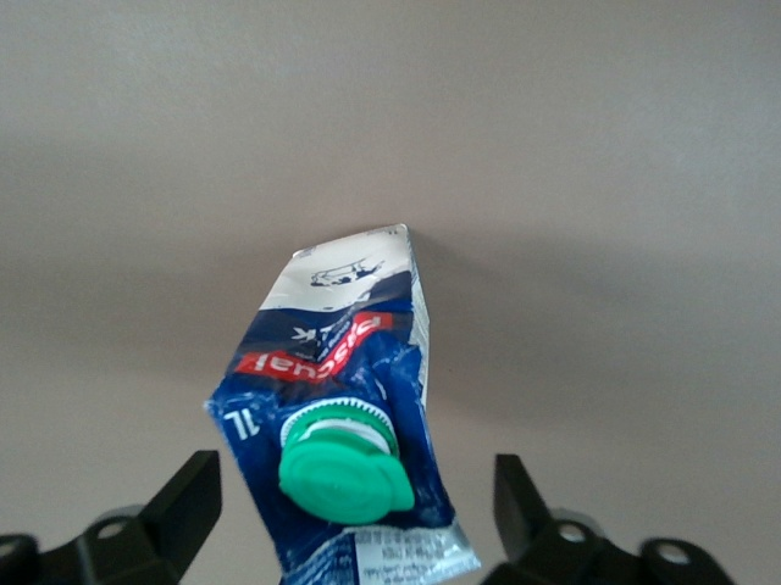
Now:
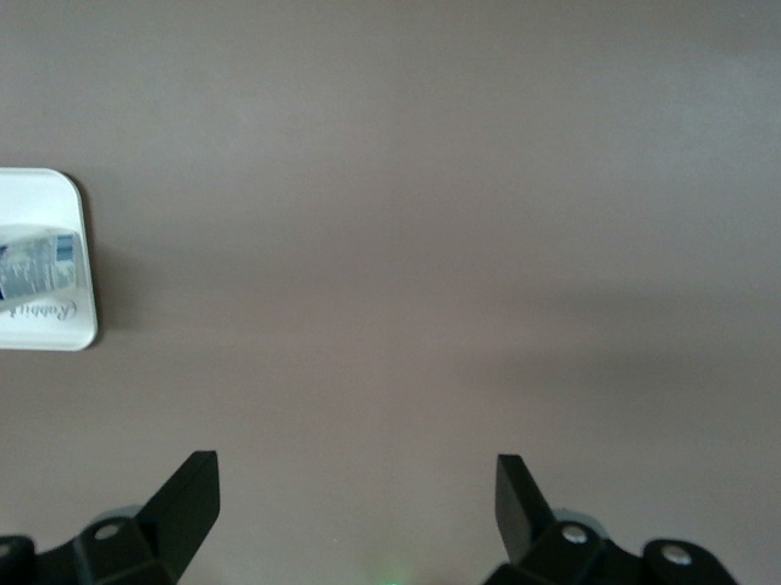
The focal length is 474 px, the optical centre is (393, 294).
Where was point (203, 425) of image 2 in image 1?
hidden
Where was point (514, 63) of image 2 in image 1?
[652, 53]
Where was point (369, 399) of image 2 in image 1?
hidden
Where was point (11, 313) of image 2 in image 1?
out of view
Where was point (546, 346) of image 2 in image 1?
[585, 503]
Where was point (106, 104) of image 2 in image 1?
out of view
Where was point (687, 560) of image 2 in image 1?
on the gripper
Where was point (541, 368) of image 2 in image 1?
hidden
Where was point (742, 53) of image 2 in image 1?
out of view
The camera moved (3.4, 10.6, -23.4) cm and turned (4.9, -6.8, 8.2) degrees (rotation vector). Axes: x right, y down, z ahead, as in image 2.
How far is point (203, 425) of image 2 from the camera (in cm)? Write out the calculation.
In image 1: hidden, so can't triangulate
Depth by eye ≈ 61.5 cm
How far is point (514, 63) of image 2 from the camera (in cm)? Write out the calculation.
In image 1: (652, 53)
Lens distortion: small
Corrected for the turn = (652, 53) rotated by (-4.9, 6.8, -8.2) degrees = (680, 49)
Shift in x = 680 - 514 = 166 px
Pixels from centre = 680 - 393 = 287 px
Depth = (focal length * move right - pixels from centre * move ahead) / shift = (474 * 3.4 - 287 * (-23.4)) / 166 = (1611.6 - (-6715.8)) / 166 = 8327.4 / 166 = 50.2 cm
